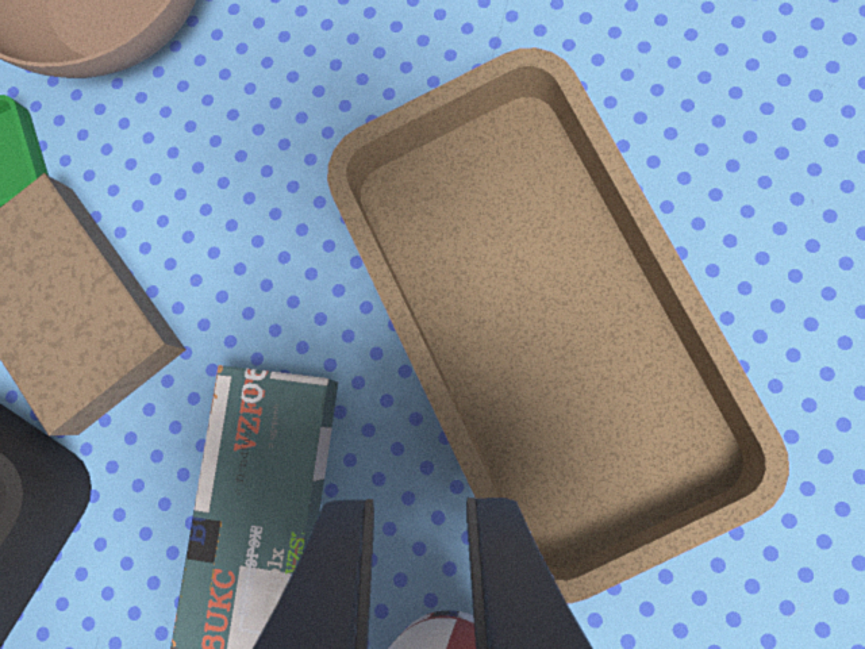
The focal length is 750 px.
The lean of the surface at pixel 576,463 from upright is 90°.
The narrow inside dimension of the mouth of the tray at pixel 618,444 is 7.9 cm.
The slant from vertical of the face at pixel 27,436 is 0°.
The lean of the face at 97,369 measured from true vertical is 90°.
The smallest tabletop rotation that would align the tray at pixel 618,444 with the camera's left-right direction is 64°.
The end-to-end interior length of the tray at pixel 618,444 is 15.8 cm.
